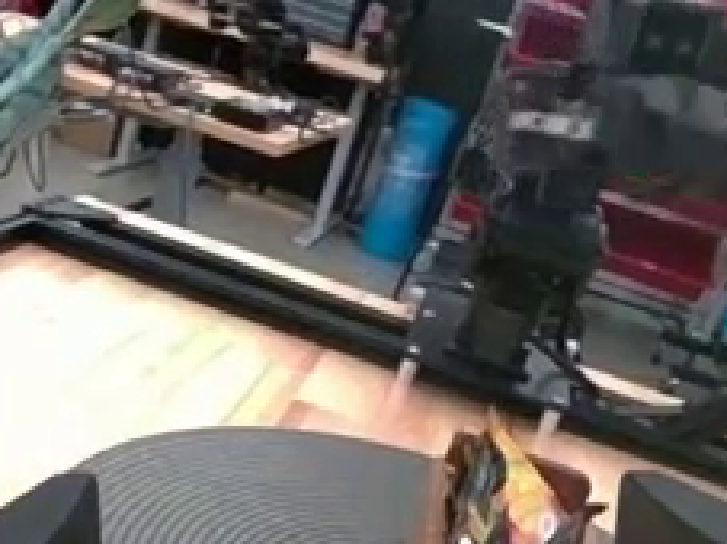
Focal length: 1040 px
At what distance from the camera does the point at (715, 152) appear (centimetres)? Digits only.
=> 57.1
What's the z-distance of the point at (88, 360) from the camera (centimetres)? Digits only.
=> 61.7
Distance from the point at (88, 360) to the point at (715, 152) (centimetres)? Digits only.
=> 37.4
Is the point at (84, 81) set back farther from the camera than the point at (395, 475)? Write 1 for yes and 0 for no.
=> 1
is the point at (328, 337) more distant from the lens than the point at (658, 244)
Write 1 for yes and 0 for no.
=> 0
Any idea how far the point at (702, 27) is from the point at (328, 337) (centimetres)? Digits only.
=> 33.5
